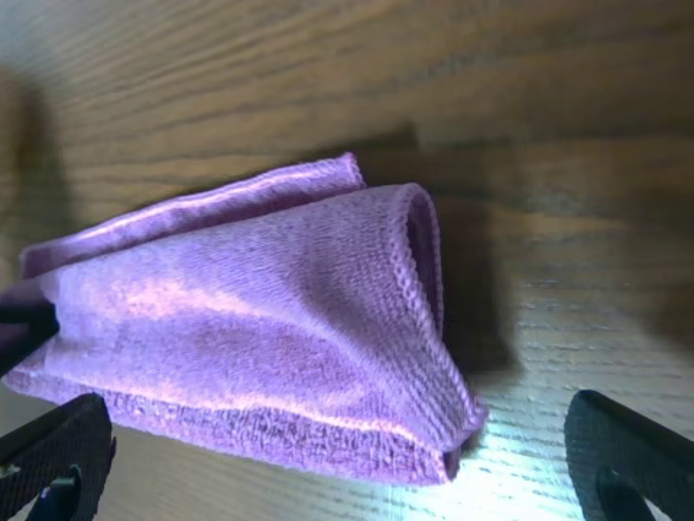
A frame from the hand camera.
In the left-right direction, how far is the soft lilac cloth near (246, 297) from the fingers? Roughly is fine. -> 29 millimeters left
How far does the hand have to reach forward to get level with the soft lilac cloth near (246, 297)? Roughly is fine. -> 66 millimeters
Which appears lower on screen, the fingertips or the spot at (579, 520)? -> the spot at (579, 520)
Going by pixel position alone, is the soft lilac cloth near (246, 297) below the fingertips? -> no
